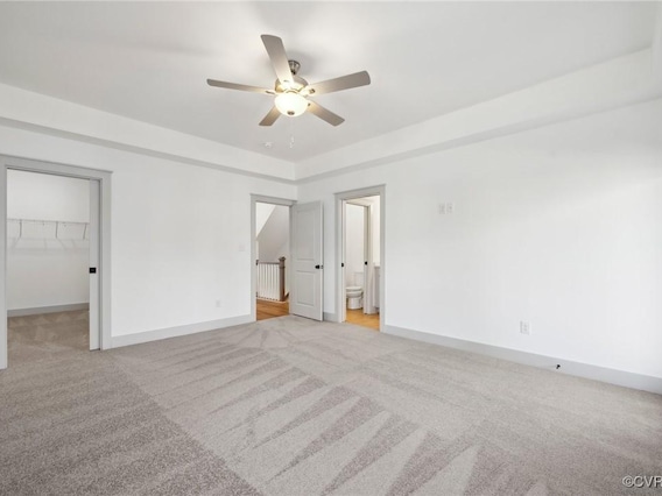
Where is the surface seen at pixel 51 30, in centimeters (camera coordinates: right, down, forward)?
(-197, -153, 216)

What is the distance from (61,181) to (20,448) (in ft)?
19.6

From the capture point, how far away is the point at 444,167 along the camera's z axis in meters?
3.95

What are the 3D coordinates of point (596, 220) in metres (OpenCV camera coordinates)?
(2.43, -0.25, 2.95)

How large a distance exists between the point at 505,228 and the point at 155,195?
4.31 metres

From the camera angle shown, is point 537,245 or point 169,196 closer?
point 537,245

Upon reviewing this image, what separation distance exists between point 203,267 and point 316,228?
1902mm

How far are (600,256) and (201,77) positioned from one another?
3959 mm

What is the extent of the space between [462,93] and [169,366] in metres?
4.01

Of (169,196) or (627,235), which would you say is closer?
(627,235)

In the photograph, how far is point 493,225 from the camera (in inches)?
140

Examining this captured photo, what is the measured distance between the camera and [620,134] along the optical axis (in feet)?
9.37

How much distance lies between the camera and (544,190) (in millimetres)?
3215

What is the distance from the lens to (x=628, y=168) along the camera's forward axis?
2.81 m

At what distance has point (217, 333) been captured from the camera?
4.41 meters

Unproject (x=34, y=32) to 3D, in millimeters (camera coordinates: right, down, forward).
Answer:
(-2100, -1528, 2161)

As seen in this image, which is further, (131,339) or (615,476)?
(131,339)

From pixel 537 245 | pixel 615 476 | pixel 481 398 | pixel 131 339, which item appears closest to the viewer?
pixel 615 476

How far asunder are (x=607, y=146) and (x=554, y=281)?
1.31m

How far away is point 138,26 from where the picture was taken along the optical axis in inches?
83.7

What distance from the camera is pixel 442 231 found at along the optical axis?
398 cm

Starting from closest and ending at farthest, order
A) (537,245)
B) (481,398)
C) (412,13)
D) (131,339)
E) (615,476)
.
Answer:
(615,476) → (412,13) → (481,398) → (537,245) → (131,339)

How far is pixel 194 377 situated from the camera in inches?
113
